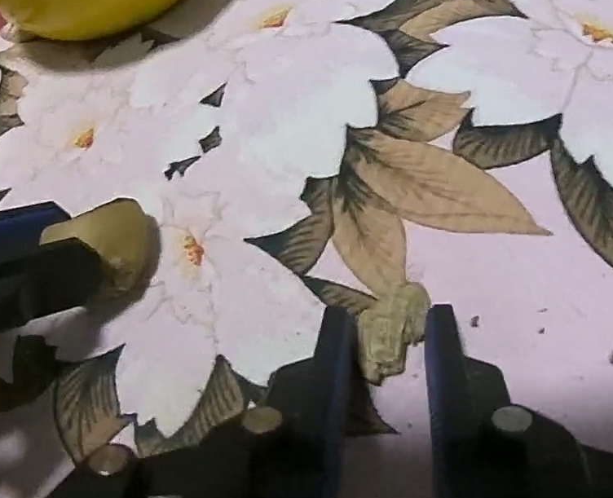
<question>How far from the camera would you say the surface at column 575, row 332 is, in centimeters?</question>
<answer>It's about 10.8 cm away.</answer>
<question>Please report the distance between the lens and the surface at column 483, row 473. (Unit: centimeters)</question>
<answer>Approximately 7.0 cm.</answer>
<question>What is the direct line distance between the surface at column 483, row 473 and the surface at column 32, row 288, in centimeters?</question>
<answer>10.7 cm</answer>
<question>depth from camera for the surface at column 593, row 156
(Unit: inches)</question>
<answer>Maybe 4.8 in.</answer>
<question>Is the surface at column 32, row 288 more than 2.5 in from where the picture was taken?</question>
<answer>Yep.</answer>
